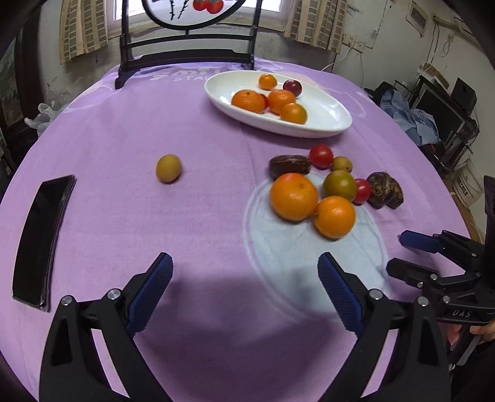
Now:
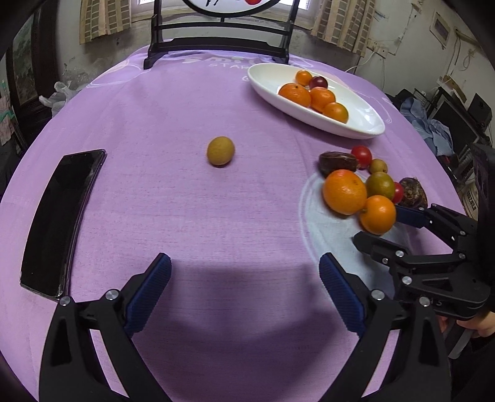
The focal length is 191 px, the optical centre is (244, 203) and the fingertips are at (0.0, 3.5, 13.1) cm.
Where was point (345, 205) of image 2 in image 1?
[291, 210]
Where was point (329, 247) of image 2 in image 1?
[276, 256]
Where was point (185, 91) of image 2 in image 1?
[147, 110]
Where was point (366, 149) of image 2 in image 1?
[326, 148]
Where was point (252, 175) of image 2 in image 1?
[199, 188]
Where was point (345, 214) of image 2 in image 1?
[295, 219]
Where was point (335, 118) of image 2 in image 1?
[290, 120]
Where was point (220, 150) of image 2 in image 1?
[164, 169]
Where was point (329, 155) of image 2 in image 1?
[278, 159]
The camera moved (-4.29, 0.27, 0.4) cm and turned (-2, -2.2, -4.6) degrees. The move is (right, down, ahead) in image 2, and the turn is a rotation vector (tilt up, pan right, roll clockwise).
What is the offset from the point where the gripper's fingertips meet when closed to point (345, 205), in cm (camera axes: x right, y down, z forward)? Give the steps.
Match in image 1: (291, 210)
Lens distortion: too large to triangulate
Depth by eye ~ 14.7 cm
Right of the camera ~ 8.6 cm
Down from the camera ~ 0.1 cm
From the fingertips = (right, down, depth) - fingertips = (8.6, 0.1, 14.7) - (0.0, 3.5, 13.1) = (8.6, -3.4, 1.6) cm
Between the fingers? no
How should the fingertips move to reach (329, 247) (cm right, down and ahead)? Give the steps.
Match in image 1: (276, 256)
Lens distortion: too large to triangulate
Depth by eye ~ 14.4 cm
Right of the camera ~ 7.1 cm
Down from the camera ~ 3.6 cm
From the fingertips = (right, down, depth) - fingertips = (7.1, 3.6, 14.4) - (0.0, 3.5, 13.1) = (7.1, 0.1, 1.3) cm
Between the fingers? no
